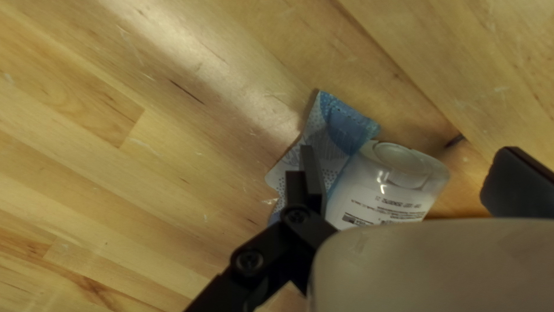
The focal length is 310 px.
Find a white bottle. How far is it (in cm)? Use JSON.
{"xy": [393, 179], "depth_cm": 15.0}
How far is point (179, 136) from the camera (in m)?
0.177
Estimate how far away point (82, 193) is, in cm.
20.5
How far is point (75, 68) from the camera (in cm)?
15.7
